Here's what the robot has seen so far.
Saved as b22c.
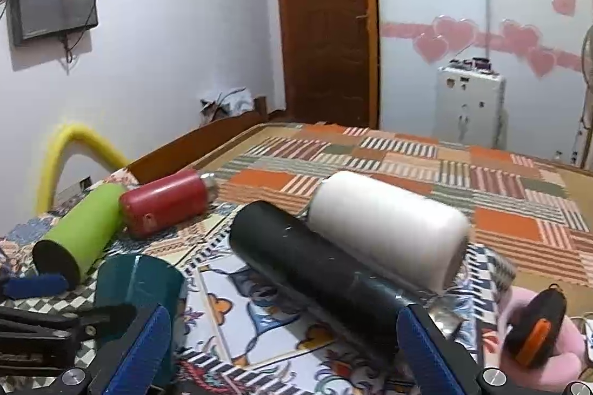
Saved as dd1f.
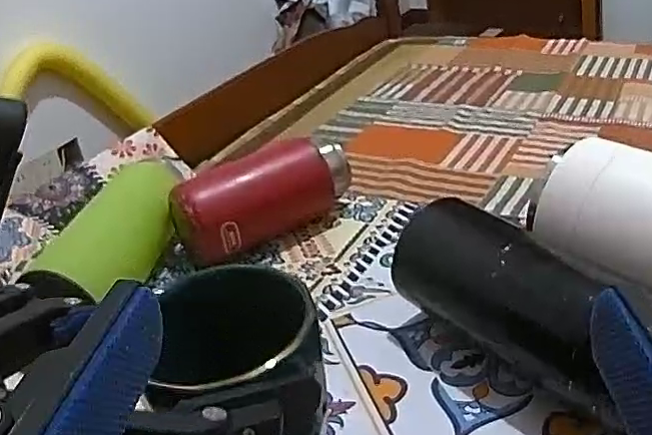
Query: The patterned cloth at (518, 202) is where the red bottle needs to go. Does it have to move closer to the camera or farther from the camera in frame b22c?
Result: farther
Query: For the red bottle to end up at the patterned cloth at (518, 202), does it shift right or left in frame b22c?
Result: right
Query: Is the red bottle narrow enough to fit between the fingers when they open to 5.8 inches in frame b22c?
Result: yes
